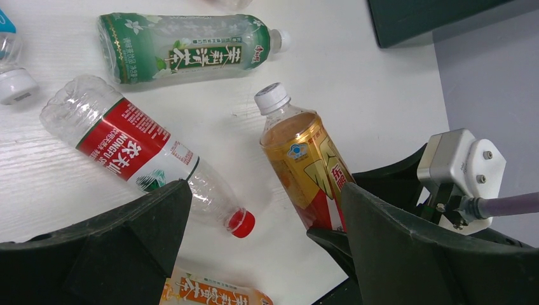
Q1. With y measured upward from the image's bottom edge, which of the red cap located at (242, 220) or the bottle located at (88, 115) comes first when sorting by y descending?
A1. the bottle

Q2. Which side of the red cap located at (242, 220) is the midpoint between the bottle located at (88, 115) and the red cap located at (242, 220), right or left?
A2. left

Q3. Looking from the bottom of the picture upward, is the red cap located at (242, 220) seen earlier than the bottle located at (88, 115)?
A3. yes

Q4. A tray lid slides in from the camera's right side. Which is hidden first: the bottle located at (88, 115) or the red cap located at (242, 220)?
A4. the red cap

